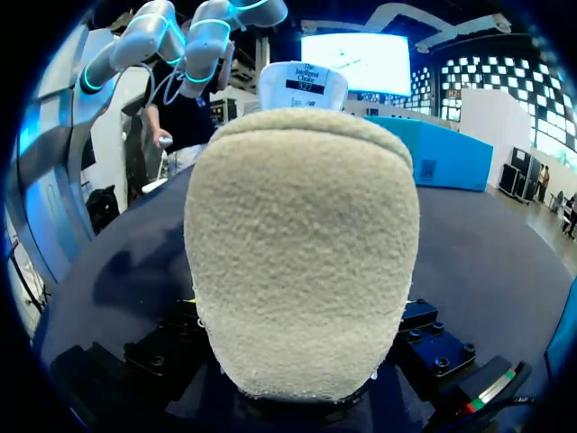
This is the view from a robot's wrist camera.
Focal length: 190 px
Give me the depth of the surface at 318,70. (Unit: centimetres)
12.0 cm
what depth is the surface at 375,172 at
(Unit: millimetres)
44 mm
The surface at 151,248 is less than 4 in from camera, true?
nope
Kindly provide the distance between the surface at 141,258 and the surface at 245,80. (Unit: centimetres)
668.0 cm
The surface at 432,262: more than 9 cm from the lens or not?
yep
